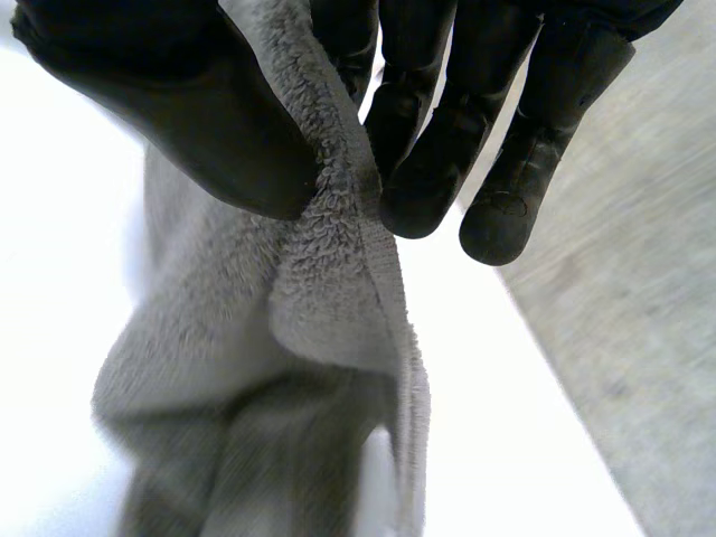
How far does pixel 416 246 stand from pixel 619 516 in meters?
0.45

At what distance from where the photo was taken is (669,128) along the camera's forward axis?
59.8 centimetres

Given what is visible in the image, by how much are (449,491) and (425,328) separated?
0.608ft

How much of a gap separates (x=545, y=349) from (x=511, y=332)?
0.237 ft

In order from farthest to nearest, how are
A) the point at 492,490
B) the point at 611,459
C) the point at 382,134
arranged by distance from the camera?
the point at 611,459 > the point at 492,490 > the point at 382,134

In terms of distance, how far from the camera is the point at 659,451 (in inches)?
22.95

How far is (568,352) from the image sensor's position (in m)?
0.67

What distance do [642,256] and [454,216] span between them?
0.939ft

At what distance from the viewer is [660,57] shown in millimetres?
611

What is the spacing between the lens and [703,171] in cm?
56.8

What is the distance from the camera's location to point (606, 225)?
0.65m

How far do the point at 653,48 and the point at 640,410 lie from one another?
507mm

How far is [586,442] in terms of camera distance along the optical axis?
632 millimetres

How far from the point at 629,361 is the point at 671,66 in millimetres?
413

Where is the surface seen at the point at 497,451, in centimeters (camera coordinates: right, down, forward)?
(16.8, 21.9, 51.4)

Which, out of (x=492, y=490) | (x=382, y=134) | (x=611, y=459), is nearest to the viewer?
(x=382, y=134)

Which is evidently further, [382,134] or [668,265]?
[668,265]

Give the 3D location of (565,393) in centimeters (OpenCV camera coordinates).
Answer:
(32.3, 19.7, 67.0)

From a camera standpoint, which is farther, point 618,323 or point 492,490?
point 618,323

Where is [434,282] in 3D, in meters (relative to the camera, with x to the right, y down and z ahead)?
(0.112, 0.025, 0.615)

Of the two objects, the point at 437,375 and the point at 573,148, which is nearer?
the point at 437,375

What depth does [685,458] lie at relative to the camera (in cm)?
56.3

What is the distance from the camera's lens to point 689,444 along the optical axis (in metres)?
0.56
